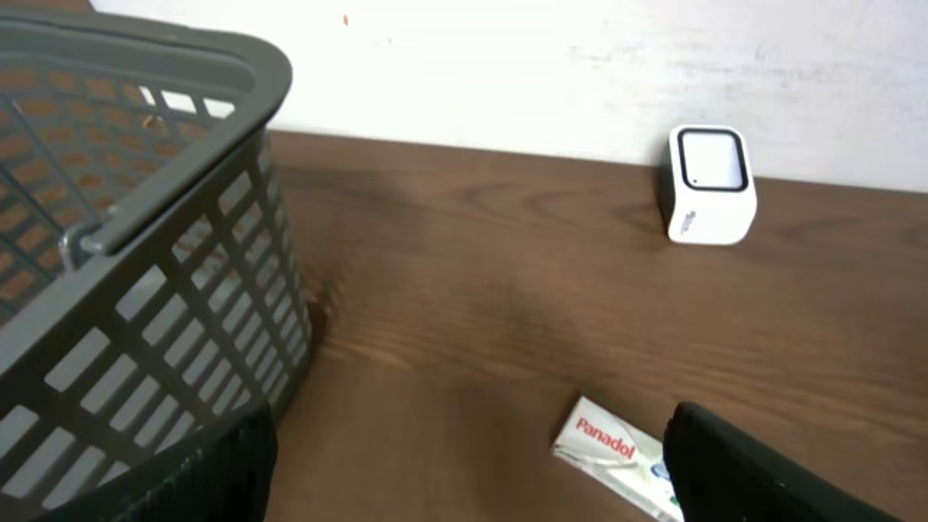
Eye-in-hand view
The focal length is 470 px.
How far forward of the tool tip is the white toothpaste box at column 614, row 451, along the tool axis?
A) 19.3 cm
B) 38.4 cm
A)
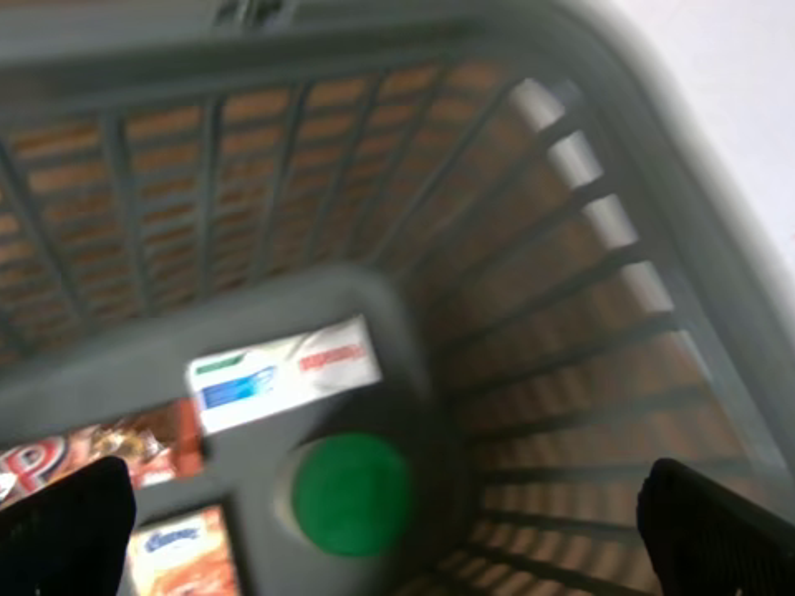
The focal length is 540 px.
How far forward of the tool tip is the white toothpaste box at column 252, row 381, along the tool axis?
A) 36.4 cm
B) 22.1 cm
B)
